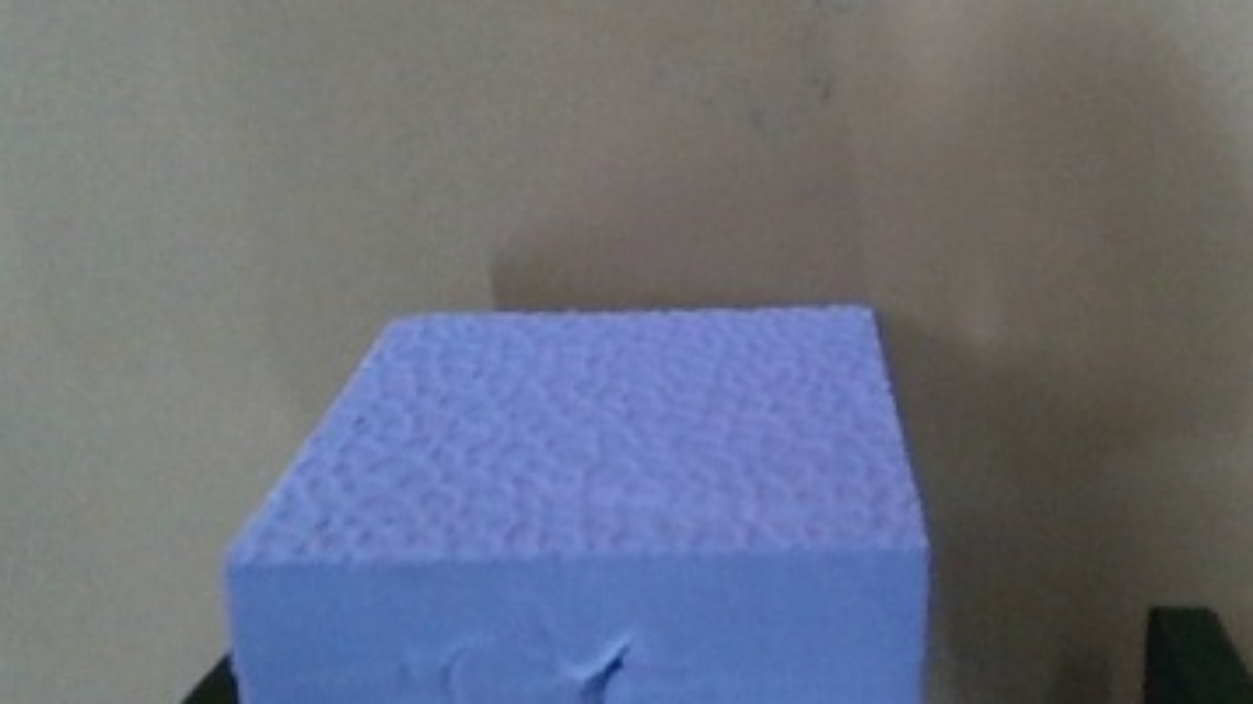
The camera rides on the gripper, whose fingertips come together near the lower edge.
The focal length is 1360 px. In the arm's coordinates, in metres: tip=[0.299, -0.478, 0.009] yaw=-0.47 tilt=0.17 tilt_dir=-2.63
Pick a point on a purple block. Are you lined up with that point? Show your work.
Purple block: pixel (582, 579)
Going straight down, the gripper lands at: (744, 686)
Gap right in the picture ≈ -0.005 m
Gap up in the picture ≈ 0.040 m
Picture right, in the arm's axes = (cos(yaw), sin(yaw)) = (cos(-0.47), sin(-0.47)) = (0.892, -0.453)
Picture up, in the arm's axes = (-sin(yaw), cos(yaw)) = (0.453, 0.892)
Move = gap right × picture right + gap up × picture up = -0.005 × (0.892, -0.453) + 0.040 × (0.453, 0.892) = (0.014, 0.038) m
Goal = tip + move = (0.299, -0.478) + (0.014, 0.038) = (0.313, -0.440) m
Length of the move = √(0.014² + 0.038²) = 0.040 m
Lined up (within 0.02 m)? 0.040 ≥ 0.02, so no
